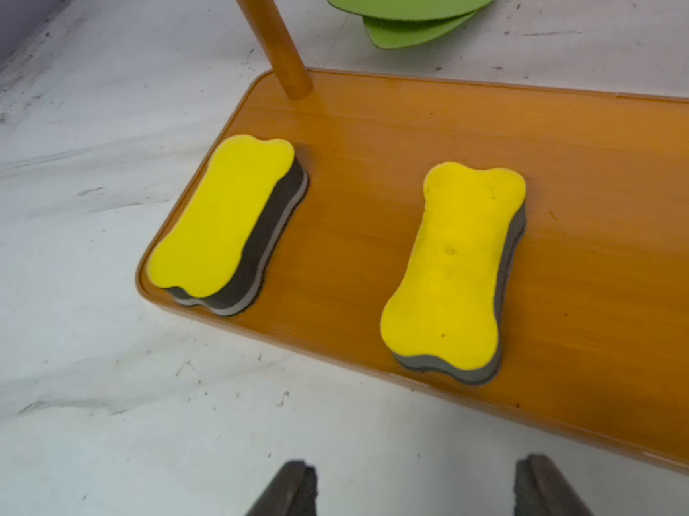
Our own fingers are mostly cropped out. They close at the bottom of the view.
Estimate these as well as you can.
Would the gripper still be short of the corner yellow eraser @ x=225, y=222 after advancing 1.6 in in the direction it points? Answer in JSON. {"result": true}
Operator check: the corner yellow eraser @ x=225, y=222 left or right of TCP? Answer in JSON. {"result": "left"}
